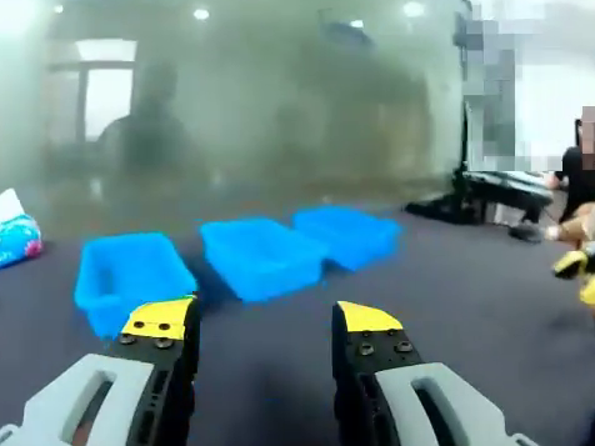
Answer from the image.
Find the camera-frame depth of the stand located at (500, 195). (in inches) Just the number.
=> 23.1
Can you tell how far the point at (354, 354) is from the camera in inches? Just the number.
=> 2.9
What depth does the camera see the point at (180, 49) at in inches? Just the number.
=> 15.3
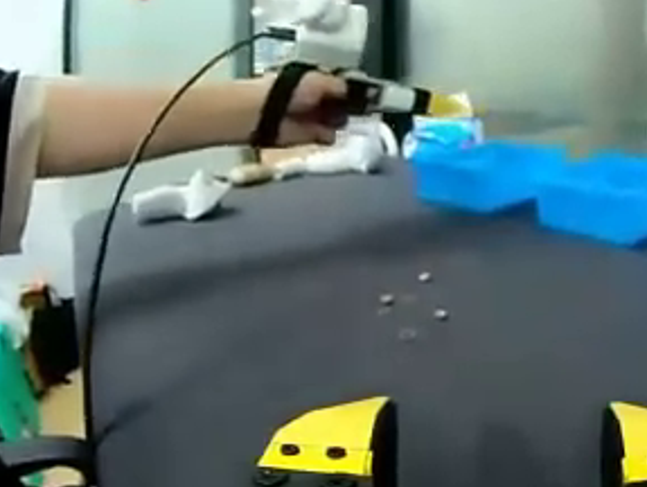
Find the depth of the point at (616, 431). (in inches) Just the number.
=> 3.3
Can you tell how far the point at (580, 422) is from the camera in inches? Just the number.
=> 7.2
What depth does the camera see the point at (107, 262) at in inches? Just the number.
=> 18.9
